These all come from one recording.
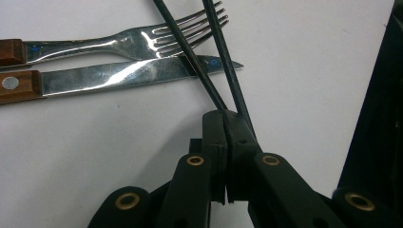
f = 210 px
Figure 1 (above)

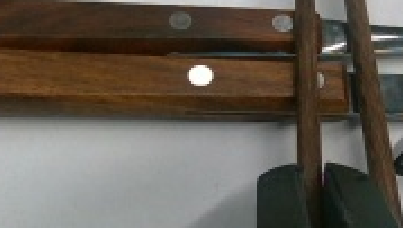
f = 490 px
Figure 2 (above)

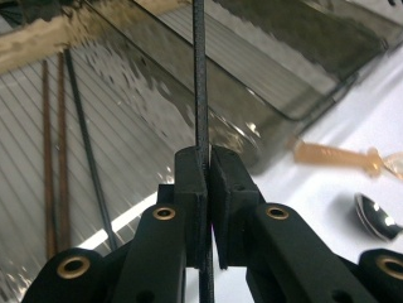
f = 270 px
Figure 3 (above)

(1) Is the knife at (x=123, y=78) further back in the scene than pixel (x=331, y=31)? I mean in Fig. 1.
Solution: No.
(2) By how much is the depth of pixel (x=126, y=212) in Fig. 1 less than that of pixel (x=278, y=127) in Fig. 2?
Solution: 7.7 cm.
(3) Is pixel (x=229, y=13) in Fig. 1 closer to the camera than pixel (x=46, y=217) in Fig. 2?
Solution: No.
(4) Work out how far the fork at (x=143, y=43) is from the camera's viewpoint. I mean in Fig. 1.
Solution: About 12.0 cm.
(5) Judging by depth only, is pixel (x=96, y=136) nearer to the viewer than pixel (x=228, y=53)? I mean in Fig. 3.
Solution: Yes.
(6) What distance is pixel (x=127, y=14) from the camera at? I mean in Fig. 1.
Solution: About 12.7 cm.
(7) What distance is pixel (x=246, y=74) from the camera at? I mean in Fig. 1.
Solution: About 13.3 cm.
